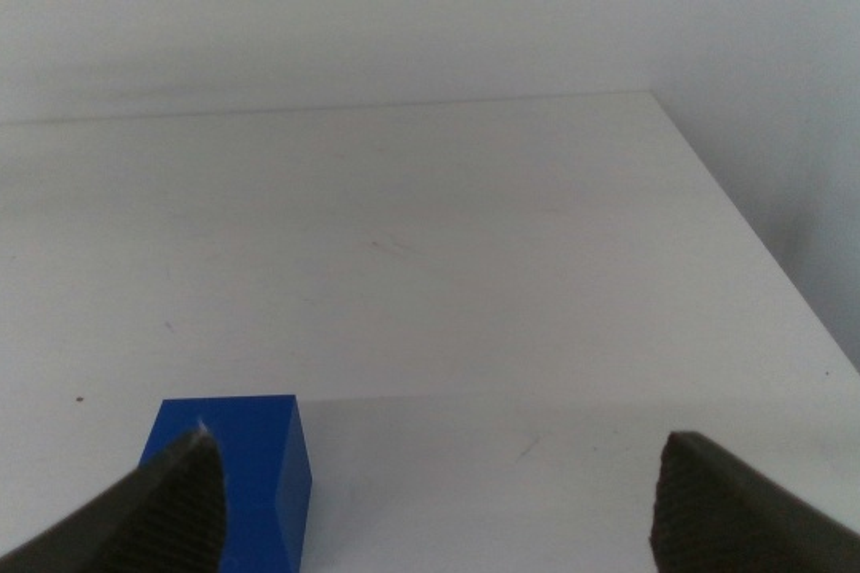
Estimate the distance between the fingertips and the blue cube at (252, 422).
0.164 meters in a straight line.
